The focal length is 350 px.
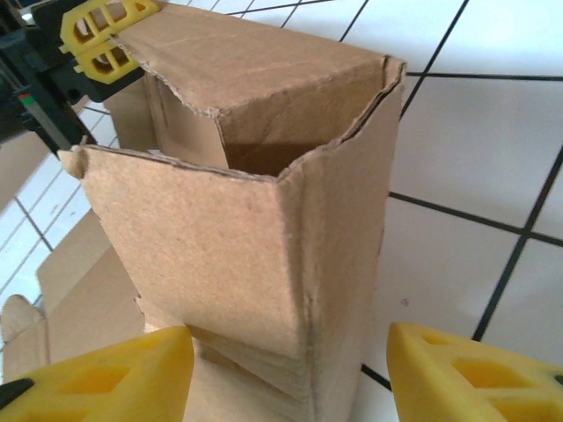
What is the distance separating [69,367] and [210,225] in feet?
0.133

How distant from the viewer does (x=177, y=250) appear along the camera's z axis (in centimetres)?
7.4

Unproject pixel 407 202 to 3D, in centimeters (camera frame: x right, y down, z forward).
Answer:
(7.8, -0.7, 21.5)

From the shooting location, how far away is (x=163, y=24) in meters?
0.175

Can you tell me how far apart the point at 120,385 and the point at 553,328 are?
0.570 feet

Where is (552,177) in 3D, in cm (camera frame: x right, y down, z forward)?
(14.2, -2.0, 17.9)

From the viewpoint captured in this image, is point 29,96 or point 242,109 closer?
point 242,109

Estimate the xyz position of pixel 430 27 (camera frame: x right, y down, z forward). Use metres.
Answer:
(0.120, -0.150, 0.276)

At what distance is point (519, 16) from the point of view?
9.33 inches

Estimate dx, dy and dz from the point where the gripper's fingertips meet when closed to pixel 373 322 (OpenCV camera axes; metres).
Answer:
(0.049, 0.025, 0.098)

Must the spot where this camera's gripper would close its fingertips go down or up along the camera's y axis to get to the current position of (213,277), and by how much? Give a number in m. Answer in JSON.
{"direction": "up", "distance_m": 0.021}

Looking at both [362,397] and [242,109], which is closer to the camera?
[242,109]

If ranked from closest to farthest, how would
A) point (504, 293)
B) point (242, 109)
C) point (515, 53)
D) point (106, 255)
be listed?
point (242, 109), point (504, 293), point (515, 53), point (106, 255)

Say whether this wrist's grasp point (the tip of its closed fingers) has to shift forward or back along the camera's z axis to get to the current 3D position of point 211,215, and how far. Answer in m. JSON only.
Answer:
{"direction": "back", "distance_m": 0.030}

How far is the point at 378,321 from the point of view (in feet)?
0.624

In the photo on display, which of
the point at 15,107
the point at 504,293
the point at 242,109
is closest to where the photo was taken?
the point at 242,109

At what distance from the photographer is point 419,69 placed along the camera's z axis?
0.858 feet

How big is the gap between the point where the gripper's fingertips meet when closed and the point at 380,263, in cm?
12.6

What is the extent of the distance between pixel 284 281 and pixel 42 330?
0.401 metres

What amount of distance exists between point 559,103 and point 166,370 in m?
0.239

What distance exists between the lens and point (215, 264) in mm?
71

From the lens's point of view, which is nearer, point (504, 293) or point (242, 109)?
point (242, 109)

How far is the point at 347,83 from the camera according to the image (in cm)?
8.1

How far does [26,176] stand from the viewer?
2.037ft

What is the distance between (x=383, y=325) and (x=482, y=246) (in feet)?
0.220

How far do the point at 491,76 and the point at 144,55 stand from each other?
215 millimetres

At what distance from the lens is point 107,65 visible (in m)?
0.205
